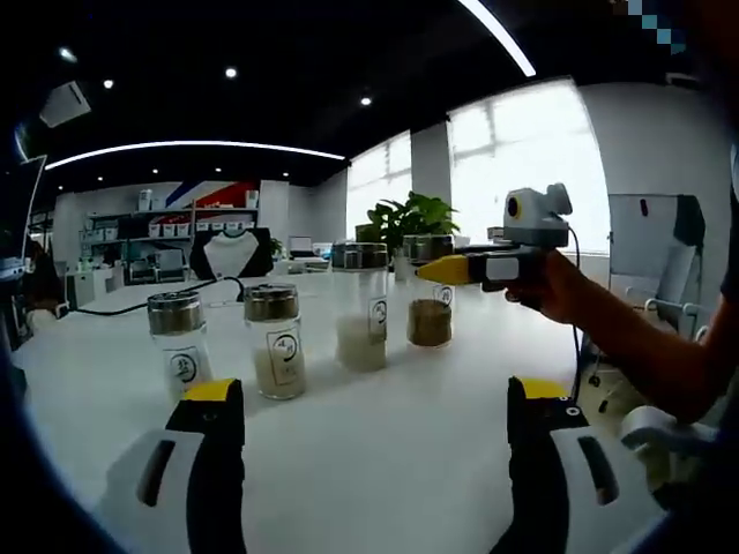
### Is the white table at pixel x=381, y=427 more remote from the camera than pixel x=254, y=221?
No

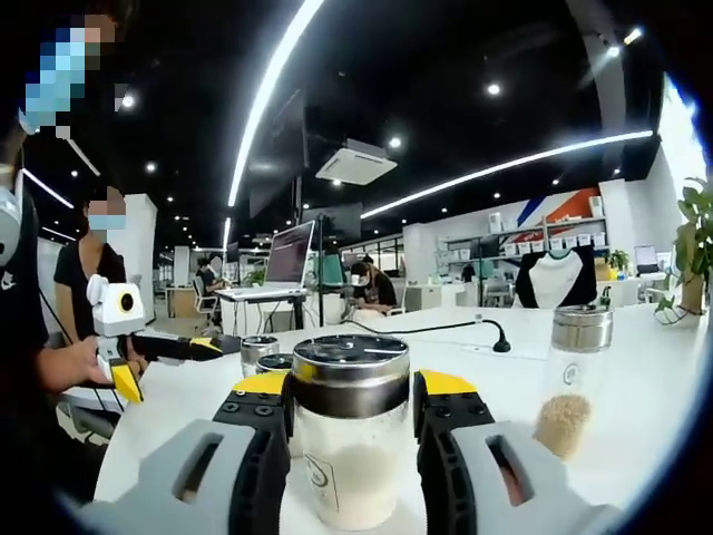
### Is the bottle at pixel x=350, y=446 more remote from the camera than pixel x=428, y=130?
No

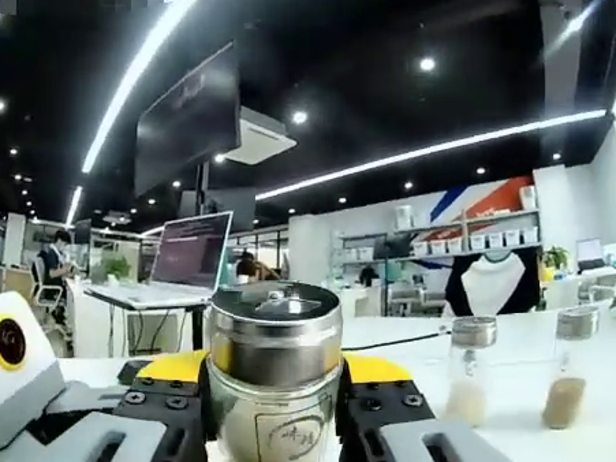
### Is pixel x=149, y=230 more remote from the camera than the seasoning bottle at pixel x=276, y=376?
Yes

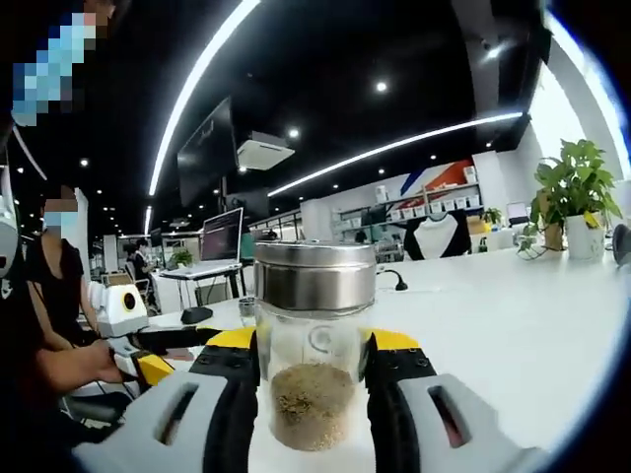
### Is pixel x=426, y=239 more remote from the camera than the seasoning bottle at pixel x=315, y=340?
Yes

